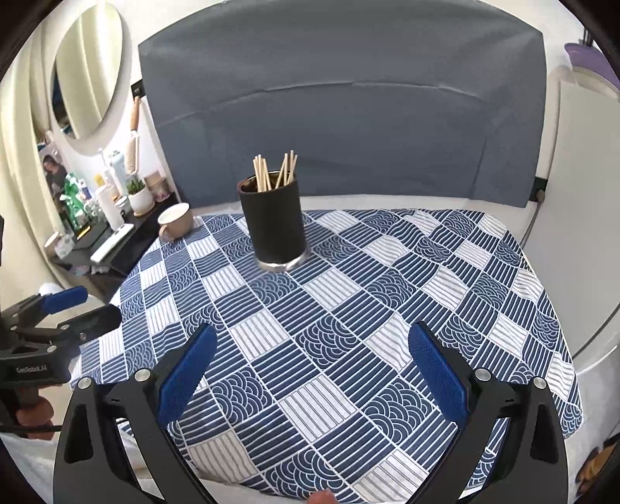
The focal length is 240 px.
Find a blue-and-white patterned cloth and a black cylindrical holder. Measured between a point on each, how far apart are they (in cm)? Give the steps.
Blue-and-white patterned cloth: at (349, 310), depth ≈ 37.2 cm
Black cylindrical holder: at (273, 223), depth ≈ 39.7 cm
Difference across the image ≈ 18.8 cm
Depth difference = 39.7 - 37.2 = 2.5 cm
Total distance = √(difference across the image² + depth difference²) = √(18.8² + 2.5²) = 19.0 cm
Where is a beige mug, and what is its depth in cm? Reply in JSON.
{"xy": [176, 222], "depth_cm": 55.2}
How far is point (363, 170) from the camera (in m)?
0.586
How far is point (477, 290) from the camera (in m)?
0.360
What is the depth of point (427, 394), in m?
0.249
